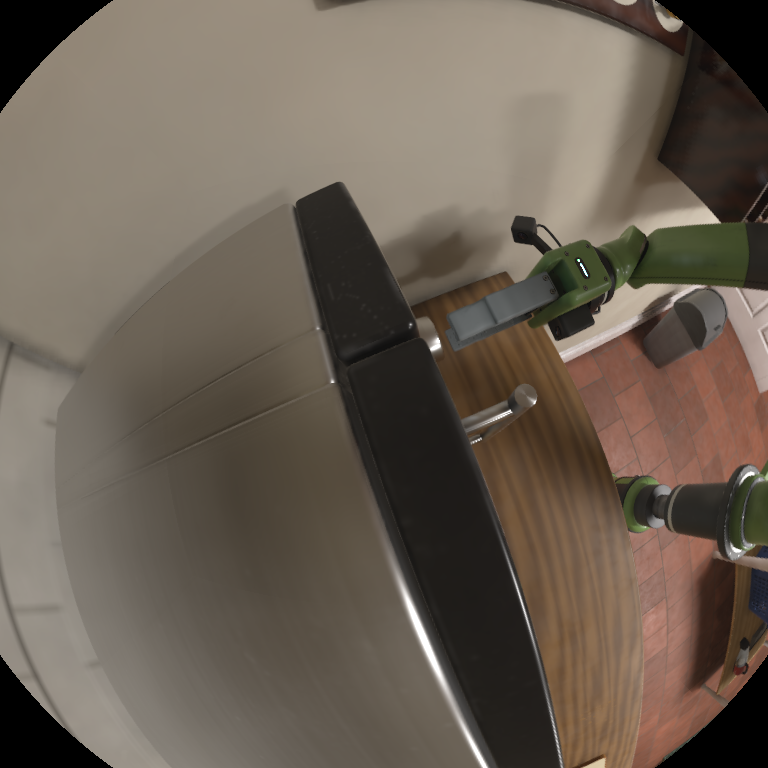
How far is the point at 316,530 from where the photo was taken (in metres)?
0.077

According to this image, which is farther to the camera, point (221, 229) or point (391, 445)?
point (221, 229)

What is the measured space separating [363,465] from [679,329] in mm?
1558

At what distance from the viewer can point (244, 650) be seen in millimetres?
66

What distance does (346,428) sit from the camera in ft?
0.278

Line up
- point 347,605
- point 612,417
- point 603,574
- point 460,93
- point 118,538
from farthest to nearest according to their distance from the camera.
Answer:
1. point 612,417
2. point 603,574
3. point 460,93
4. point 118,538
5. point 347,605

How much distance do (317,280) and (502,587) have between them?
0.126 m

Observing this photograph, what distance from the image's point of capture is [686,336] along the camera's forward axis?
741 mm

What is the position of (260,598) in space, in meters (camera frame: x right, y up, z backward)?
(-0.043, -0.075, -0.073)

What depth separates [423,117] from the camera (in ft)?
0.529

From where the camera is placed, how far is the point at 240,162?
154 mm

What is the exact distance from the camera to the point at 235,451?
0.091 m

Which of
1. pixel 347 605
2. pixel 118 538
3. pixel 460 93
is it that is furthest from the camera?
pixel 460 93

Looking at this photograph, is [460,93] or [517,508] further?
[517,508]

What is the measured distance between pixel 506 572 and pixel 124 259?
0.346 meters

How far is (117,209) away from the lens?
126mm

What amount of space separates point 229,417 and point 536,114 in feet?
1.166

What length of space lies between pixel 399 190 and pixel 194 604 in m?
0.338

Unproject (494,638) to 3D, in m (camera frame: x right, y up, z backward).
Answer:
(0.033, -0.077, -0.056)

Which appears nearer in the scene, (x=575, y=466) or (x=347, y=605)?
(x=347, y=605)

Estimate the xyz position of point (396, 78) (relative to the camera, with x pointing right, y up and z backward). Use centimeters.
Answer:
(0.9, 23.0, -12.3)

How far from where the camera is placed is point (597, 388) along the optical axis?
3.637 feet

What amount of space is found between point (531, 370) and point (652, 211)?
0.482 m
